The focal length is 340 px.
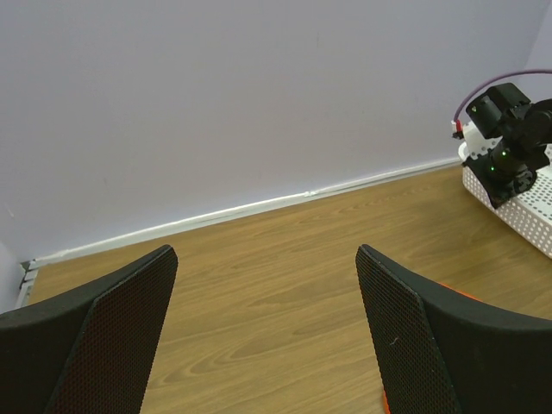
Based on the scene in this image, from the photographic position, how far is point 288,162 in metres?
0.746

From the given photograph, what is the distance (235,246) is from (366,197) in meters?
0.319

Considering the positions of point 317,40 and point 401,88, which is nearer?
point 317,40

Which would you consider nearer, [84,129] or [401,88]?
[84,129]

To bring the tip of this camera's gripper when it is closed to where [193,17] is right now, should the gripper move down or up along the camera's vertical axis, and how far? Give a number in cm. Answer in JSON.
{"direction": "up", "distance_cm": 32.9}

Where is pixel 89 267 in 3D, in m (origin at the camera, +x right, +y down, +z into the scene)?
(-0.358, 0.106, 0.633)

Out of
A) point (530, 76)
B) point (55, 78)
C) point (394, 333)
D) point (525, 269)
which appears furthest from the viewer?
point (530, 76)

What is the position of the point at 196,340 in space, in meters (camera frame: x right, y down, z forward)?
(-0.122, 0.190, 0.498)

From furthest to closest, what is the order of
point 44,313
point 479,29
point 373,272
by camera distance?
point 479,29 > point 373,272 > point 44,313

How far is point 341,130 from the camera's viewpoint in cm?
74.5

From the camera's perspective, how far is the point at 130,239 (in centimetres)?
69.7

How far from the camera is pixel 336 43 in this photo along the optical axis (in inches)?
25.04

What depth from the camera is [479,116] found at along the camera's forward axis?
52.5cm

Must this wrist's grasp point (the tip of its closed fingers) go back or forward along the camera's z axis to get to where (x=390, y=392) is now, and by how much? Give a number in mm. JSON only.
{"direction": "back", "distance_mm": 42}

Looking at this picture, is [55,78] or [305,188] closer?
[55,78]

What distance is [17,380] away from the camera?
2.42 inches

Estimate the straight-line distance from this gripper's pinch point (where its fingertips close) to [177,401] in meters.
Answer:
0.380

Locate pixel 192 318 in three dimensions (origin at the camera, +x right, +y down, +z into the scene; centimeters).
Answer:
(-13.5, 16.8, 52.9)

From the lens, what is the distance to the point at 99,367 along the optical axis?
0.087 metres

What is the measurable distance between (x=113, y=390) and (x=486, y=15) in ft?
2.960

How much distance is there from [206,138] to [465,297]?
623mm

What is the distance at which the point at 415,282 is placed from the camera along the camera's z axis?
0.321 ft

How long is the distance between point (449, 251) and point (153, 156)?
581 millimetres

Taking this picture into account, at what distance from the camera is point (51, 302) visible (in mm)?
85

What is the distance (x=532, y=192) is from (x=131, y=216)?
0.778 metres

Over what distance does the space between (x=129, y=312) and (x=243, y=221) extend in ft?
2.021

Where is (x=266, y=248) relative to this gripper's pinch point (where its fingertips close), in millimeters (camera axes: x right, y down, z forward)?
(-18, 54, 499)
